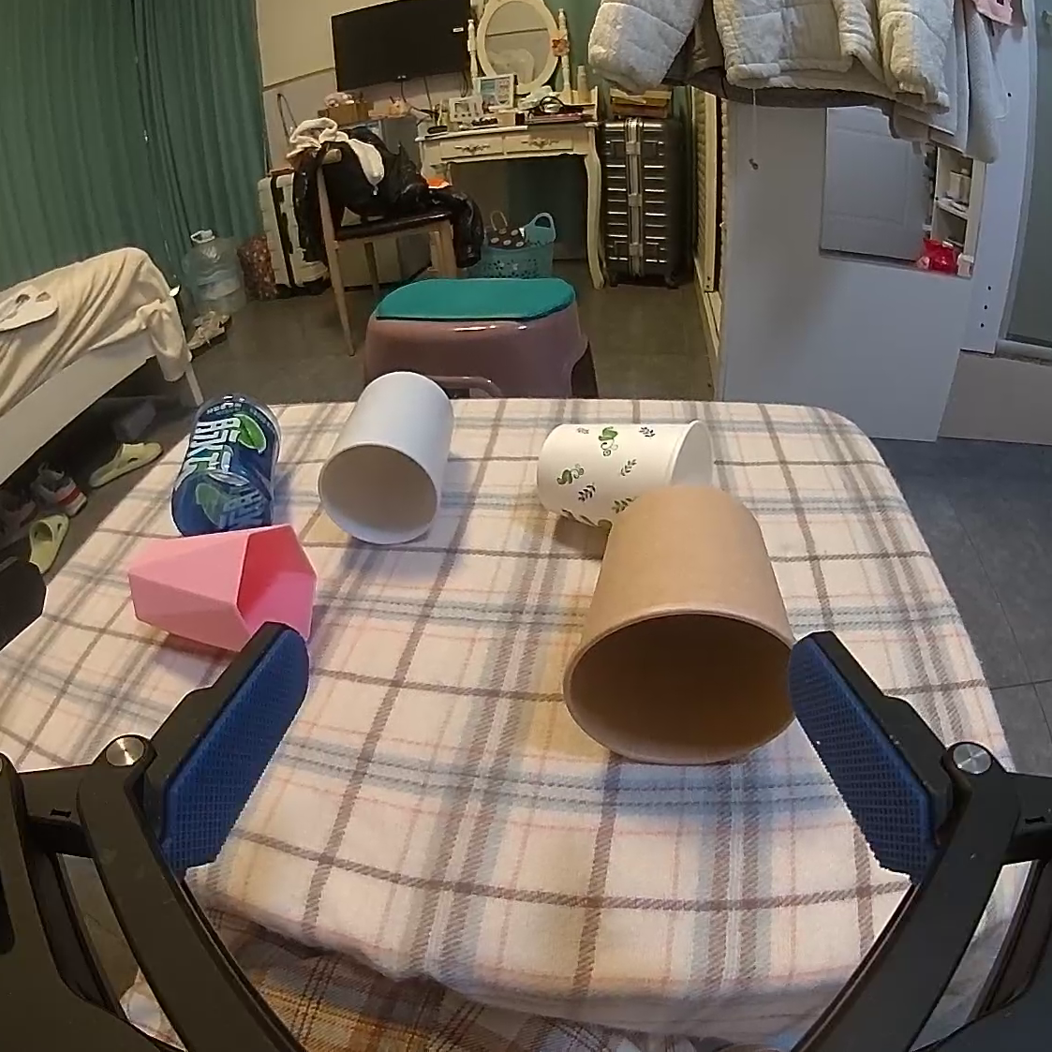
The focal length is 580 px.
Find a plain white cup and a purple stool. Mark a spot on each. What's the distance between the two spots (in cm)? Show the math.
Plain white cup: pixel (381, 479), depth ≈ 31.2 cm
Purple stool: pixel (491, 334), depth ≈ 76.2 cm
Difference in the image plane ≈ 18.2 cm
Depth difference = 76.2 - 31.2 = 45.0 cm
Straight-line distance = √(difference in the image plane² + depth difference²) = √(18.2² + 45.0²) = 48.5 cm
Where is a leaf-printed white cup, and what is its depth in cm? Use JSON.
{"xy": [595, 470], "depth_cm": 29.3}
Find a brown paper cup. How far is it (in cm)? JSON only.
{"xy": [678, 664], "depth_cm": 23.4}
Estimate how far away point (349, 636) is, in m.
0.27
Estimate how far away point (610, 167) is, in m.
2.07
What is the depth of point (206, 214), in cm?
289.8
